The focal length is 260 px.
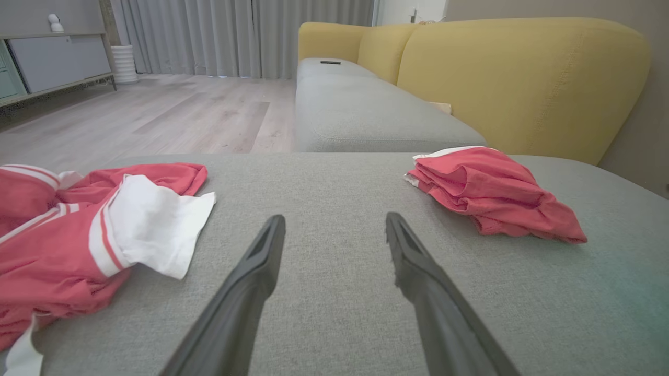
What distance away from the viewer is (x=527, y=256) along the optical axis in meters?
0.267

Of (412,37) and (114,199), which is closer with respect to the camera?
(114,199)

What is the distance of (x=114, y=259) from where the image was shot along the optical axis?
18.8 cm

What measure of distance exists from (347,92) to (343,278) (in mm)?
947

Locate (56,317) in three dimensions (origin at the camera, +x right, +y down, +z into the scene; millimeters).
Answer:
(-198, 84, 168)

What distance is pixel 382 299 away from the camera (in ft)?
0.707

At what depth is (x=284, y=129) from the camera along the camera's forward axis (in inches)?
68.99

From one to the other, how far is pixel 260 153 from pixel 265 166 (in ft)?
0.228

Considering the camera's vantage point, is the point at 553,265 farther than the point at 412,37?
No

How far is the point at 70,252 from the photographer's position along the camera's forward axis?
188 mm

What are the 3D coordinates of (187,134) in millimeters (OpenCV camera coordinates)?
(-891, -390, 1527)

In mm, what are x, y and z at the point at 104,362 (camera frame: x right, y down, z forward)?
(-156, 111, 163)

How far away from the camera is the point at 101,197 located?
0.283 metres

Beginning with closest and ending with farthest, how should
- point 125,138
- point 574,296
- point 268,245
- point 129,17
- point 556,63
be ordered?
point 268,245
point 574,296
point 556,63
point 125,138
point 129,17

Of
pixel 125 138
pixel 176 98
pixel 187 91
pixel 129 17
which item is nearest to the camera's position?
pixel 125 138

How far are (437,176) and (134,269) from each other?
1.066 feet

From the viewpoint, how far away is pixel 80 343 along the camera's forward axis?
17.0 centimetres

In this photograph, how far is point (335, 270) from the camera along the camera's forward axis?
0.236 meters

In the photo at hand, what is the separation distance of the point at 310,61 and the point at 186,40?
2.156 m

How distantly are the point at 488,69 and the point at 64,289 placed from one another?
108.7 cm

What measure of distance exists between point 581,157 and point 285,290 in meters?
0.942

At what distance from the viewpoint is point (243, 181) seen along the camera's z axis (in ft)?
1.161

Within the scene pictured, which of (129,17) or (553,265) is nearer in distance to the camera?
(553,265)
